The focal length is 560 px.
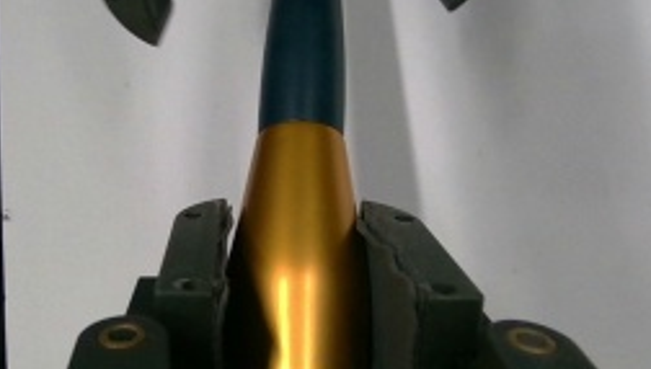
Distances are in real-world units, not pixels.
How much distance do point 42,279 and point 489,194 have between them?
138 millimetres

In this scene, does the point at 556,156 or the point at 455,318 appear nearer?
the point at 455,318

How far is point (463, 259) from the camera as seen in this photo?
6.72 inches

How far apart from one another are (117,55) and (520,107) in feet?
0.424

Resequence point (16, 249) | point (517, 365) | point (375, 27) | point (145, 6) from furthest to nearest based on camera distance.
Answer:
point (375, 27) → point (16, 249) → point (145, 6) → point (517, 365)

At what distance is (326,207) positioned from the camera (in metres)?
0.083

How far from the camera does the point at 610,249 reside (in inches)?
6.84

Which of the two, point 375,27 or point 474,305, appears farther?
point 375,27

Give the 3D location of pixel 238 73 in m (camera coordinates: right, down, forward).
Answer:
(-0.028, -0.036, 0.181)

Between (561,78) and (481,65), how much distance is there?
0.078 feet

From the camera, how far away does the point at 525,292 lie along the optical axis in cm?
16.9

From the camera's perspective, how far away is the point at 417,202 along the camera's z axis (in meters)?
0.174

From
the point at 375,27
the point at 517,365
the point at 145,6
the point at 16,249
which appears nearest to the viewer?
the point at 517,365

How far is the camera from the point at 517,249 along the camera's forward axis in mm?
172

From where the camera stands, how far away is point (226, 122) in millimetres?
177

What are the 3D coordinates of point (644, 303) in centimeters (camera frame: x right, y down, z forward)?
(8.8, 3.3, 17.1)

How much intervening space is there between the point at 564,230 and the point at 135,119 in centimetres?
13.4

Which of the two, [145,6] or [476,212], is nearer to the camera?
[145,6]

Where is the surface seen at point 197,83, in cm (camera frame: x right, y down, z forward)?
(-4.2, -3.3, 18.0)

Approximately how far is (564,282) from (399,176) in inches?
2.16

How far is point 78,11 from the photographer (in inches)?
7.23

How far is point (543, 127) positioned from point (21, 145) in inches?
6.46

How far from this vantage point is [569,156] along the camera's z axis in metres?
0.180
